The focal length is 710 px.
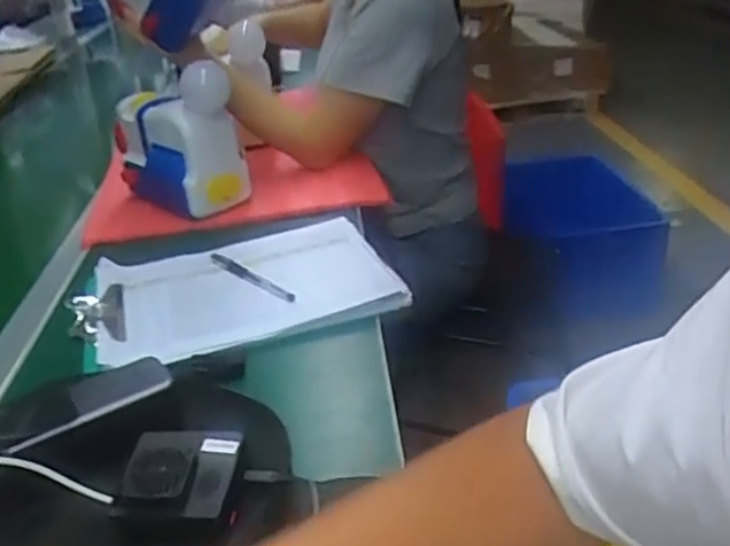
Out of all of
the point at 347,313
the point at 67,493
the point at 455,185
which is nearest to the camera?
the point at 67,493

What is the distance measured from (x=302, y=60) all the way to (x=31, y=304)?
3.050ft

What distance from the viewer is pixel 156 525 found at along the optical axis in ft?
1.489

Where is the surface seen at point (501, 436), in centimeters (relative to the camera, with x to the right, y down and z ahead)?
(7.4, 8.9, 38.7)

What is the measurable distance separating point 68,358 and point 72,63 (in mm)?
1591

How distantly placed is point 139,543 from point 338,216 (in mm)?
503

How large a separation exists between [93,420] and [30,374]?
0.204m

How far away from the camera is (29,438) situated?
1.628 ft

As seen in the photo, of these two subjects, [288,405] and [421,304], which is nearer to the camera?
[288,405]

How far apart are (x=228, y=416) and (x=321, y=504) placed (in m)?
0.128

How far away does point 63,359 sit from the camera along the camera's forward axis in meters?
0.701

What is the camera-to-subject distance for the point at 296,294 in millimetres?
718

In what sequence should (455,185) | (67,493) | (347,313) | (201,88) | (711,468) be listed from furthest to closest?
(455,185), (201,88), (347,313), (67,493), (711,468)

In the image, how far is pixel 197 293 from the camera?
76.7 cm

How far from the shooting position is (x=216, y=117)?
33.27 inches

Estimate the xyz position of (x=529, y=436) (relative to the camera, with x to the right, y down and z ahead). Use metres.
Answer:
(0.088, 0.087, 0.378)

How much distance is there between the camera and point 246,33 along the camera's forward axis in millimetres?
1061

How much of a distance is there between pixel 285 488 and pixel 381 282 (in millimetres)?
297

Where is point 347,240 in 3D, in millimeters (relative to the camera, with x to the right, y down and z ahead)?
(-21, -39, 835)

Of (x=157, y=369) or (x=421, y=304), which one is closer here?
(x=157, y=369)

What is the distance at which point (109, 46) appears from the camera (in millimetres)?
2528

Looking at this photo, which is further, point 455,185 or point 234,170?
point 455,185

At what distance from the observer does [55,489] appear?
47.1 cm
